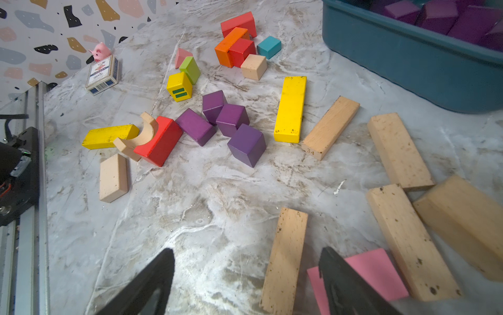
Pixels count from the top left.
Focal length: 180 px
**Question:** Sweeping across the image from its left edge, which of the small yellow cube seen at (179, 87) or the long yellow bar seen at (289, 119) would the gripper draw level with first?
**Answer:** the small yellow cube

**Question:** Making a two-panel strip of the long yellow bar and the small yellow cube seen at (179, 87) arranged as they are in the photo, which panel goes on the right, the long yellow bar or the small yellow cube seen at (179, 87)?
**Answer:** the long yellow bar

